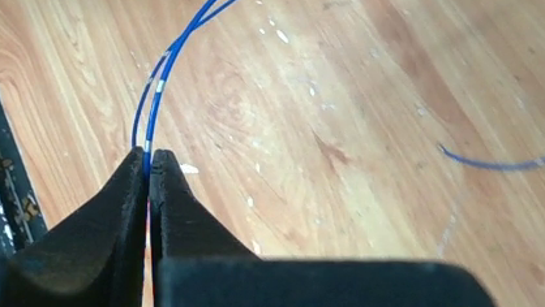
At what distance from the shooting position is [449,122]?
0.310 metres

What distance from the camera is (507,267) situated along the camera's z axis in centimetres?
30.4

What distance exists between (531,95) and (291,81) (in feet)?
0.398

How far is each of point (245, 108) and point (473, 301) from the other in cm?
31.0

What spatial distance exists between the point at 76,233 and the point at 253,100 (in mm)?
260

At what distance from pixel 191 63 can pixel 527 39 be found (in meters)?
0.186

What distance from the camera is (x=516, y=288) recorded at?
0.303 metres

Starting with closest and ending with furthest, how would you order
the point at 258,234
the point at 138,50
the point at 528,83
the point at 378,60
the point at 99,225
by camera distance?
the point at 99,225, the point at 528,83, the point at 378,60, the point at 258,234, the point at 138,50

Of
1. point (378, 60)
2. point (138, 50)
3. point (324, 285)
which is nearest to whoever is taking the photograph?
point (324, 285)

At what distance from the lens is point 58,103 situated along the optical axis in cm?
38.6

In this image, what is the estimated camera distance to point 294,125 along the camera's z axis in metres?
0.335

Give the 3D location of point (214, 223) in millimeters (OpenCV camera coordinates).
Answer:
(-10, 12, 97)

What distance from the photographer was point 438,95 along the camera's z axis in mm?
312

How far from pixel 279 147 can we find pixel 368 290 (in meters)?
0.302

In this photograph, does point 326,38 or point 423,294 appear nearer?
point 423,294

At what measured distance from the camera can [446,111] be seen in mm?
311

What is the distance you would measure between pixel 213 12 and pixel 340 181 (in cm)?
13.0

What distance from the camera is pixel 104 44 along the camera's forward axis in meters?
0.374

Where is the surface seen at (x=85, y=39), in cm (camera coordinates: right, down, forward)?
(-13.3, -8.1, 37.9)

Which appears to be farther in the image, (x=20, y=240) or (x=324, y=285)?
(x=20, y=240)

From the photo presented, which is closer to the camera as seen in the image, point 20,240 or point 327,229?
point 327,229

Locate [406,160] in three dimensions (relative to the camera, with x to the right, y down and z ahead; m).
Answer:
(0.069, 0.003, 0.317)

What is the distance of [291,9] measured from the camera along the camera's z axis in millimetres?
335
